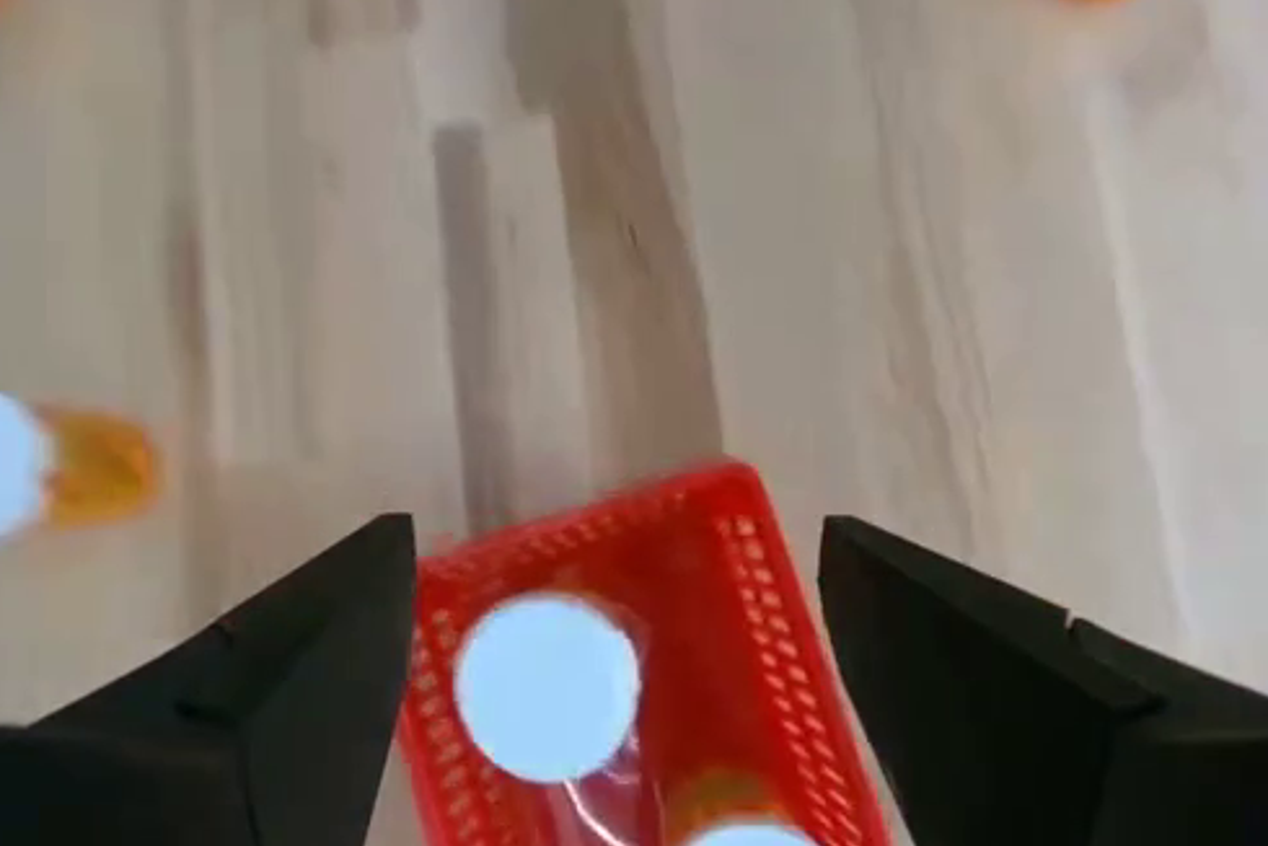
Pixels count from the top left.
I'm about to grab the white cap at [549, 661]. How wide is it, in centimetres? 4.5
Guess how far the white cap at [549, 661] is from the lens. [centimetres] 20.7
